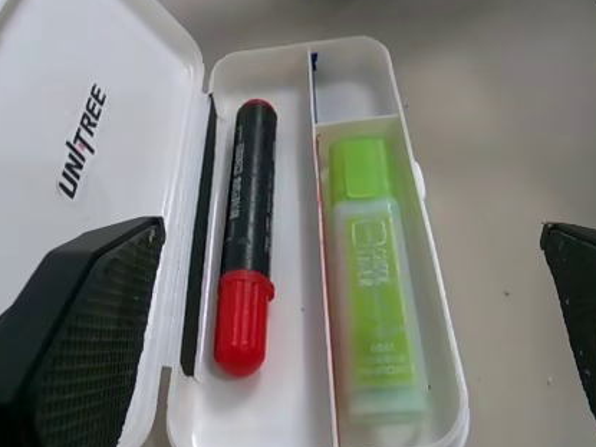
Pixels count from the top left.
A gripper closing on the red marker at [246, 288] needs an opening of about 1.7 centimeters.
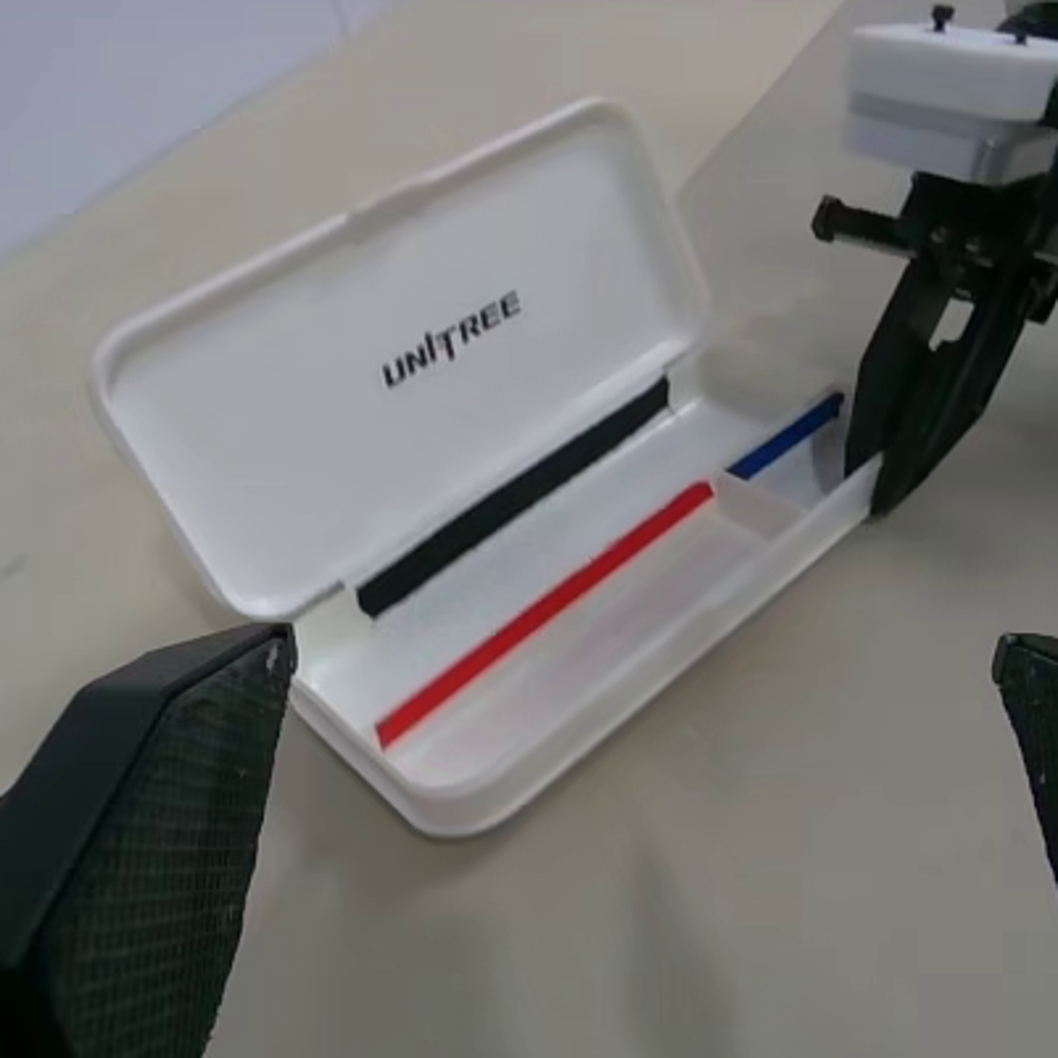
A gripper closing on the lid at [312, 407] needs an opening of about 9.1 centimeters.
